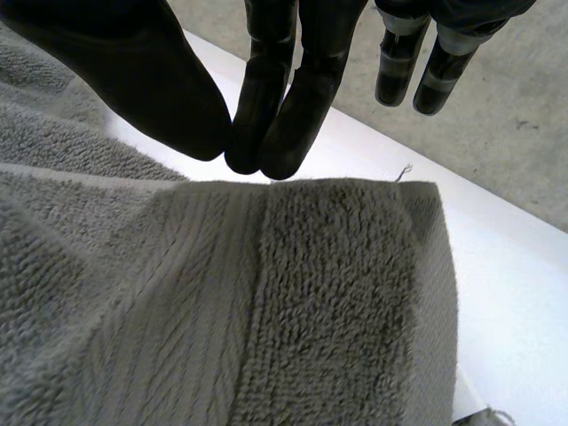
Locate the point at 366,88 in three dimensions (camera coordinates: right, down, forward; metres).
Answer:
(0.145, -0.208, 0.596)

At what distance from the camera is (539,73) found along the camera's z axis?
47.6 centimetres

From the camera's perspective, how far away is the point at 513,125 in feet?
1.672

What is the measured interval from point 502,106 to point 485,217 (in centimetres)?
17.6

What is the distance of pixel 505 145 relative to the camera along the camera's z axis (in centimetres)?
52.3

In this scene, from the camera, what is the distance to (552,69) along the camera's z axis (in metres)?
0.468

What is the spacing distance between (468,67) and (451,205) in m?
0.216

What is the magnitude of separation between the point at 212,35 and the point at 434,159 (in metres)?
0.497

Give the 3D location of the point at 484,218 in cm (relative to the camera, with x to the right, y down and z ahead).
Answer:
(27.1, 1.1, 46.3)

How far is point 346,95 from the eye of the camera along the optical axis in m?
0.616

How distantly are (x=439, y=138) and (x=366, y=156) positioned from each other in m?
0.152

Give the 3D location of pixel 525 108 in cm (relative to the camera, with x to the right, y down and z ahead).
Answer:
(35.0, -14.5, 49.6)

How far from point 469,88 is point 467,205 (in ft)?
0.602

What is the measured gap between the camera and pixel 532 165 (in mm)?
513

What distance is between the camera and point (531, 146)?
0.507 meters

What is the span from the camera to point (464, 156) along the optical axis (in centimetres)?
55.4

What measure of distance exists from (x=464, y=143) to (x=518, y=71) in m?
0.118

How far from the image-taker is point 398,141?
59.5 cm
